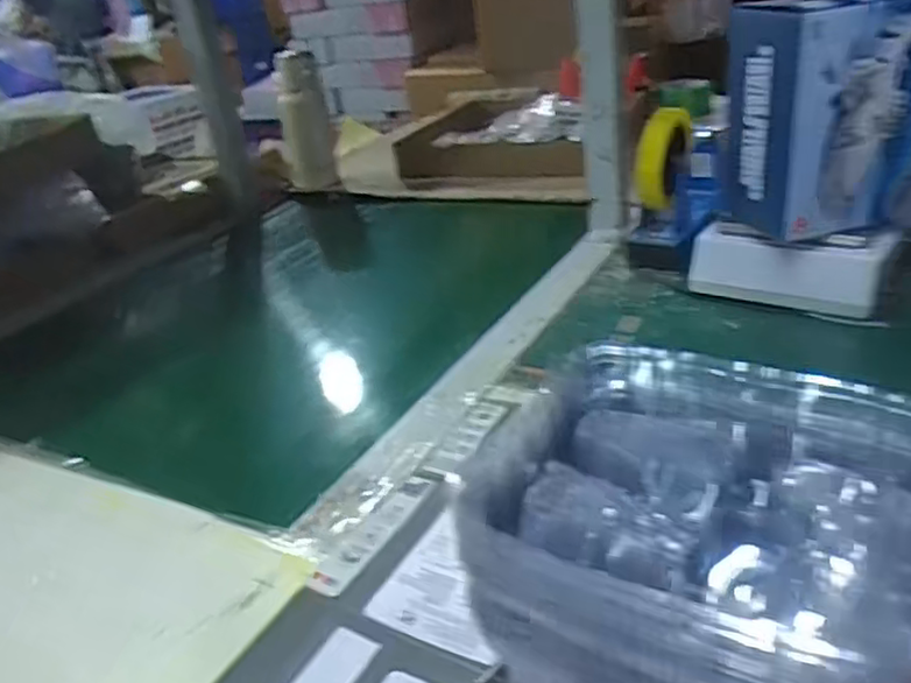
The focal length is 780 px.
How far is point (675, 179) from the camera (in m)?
0.91
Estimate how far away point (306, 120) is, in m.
1.27
